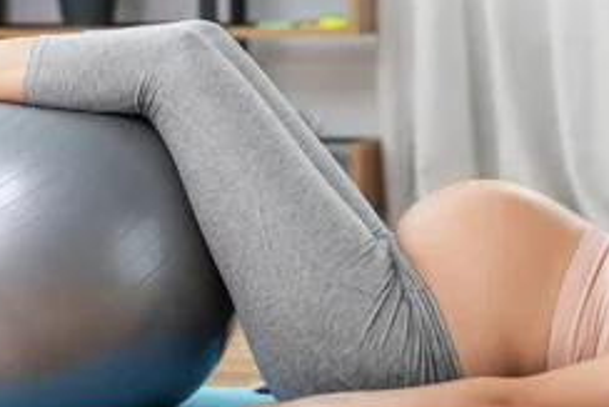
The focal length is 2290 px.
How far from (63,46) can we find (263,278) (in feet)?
1.28

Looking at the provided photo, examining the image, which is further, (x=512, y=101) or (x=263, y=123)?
(x=512, y=101)

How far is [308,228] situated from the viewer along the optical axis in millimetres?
2749

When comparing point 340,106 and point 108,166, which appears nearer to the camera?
point 108,166

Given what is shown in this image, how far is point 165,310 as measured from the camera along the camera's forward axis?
2.83 meters

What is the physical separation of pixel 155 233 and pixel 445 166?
9.38 feet

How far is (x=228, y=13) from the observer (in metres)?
5.76

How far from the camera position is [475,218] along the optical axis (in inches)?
109

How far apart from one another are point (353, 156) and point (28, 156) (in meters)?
2.80

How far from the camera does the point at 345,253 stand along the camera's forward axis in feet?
9.01

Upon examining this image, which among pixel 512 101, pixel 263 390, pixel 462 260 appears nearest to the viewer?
pixel 462 260

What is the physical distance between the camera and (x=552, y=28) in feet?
18.2

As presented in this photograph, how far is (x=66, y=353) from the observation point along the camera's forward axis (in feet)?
9.27

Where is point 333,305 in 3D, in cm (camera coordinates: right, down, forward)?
(3, 12, 275)

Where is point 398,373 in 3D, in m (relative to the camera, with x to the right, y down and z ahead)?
(0.11, 0.20, 2.77)

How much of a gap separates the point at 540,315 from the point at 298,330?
29 cm

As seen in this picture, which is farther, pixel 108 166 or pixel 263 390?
pixel 263 390

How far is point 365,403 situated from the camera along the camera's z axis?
272 cm

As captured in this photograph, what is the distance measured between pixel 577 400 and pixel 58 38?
2.58 ft

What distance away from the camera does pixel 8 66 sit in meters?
2.85

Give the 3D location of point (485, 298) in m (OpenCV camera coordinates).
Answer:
(0.22, 0.11, 2.76)

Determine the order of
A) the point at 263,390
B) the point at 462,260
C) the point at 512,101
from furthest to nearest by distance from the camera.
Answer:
the point at 512,101 → the point at 263,390 → the point at 462,260

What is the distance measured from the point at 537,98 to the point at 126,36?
2.93m
